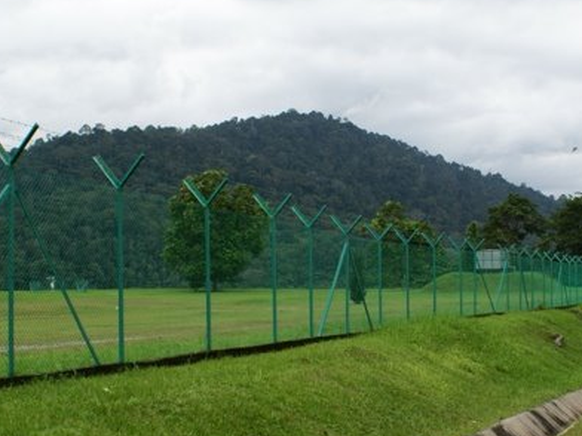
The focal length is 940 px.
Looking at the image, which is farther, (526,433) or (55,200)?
(526,433)

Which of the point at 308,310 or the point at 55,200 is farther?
the point at 308,310

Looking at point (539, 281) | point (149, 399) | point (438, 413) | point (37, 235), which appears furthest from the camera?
point (539, 281)

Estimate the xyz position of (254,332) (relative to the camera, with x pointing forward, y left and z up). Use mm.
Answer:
(15430, 586, -1879)

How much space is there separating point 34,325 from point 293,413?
302 cm

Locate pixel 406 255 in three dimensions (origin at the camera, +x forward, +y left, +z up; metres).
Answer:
(22.60, -2.77, -0.91)

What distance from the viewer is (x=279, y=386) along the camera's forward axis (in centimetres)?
1125

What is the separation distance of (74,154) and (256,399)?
152 ft

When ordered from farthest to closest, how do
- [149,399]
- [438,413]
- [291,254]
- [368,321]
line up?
[368,321] > [291,254] > [438,413] > [149,399]

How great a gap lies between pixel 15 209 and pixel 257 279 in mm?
5649

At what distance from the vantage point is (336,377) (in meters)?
13.0

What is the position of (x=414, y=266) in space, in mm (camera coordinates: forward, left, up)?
(23827, -3154, -1228)

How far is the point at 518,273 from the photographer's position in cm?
3463

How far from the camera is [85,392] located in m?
9.38

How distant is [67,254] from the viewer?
37.4 ft

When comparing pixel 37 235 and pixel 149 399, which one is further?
pixel 37 235

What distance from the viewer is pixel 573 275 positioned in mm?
44463

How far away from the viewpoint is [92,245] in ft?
38.9

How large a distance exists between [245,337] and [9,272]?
5.42 m

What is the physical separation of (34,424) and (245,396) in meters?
2.89

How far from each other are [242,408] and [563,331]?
2322 cm

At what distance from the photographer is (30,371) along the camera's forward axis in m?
10.3

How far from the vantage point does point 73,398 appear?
903cm
